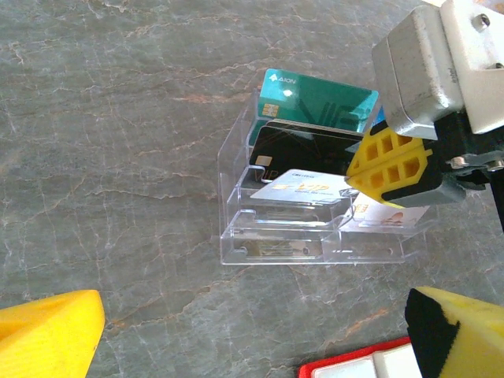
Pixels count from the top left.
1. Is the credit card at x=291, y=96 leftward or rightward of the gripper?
right
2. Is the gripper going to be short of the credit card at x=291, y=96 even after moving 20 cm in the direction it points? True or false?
false
